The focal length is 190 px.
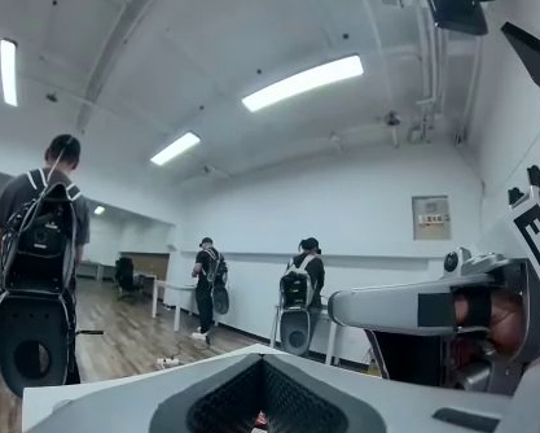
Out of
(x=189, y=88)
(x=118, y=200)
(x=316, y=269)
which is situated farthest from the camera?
(x=118, y=200)

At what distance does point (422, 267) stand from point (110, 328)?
4.21 metres

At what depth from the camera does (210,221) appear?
4040 millimetres

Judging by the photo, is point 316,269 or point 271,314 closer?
point 316,269

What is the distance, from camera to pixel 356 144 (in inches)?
111.54

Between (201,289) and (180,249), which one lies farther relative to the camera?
(180,249)

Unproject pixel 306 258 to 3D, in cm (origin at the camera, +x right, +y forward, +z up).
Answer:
(40.1, 209.3, -45.2)

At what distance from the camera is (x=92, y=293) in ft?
11.30

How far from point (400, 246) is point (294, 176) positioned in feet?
6.26

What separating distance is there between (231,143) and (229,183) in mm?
895

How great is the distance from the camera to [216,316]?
3302mm

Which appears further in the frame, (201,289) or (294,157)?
(294,157)

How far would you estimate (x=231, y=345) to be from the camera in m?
2.35

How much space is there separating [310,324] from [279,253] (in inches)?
56.54

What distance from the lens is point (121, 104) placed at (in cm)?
252.1

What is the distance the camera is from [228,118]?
9.635 feet

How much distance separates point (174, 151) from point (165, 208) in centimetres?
189.4

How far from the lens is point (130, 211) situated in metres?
3.65

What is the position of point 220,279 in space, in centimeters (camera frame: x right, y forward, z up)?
(-72.7, 271.4, -91.0)

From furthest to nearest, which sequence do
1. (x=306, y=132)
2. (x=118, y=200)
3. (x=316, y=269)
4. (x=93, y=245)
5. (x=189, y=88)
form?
(x=93, y=245) > (x=118, y=200) > (x=306, y=132) > (x=189, y=88) > (x=316, y=269)

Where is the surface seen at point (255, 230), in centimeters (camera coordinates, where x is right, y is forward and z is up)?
(-24.4, 337.4, -22.9)

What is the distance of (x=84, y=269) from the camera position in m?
3.99

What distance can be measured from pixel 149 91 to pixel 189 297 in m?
3.77
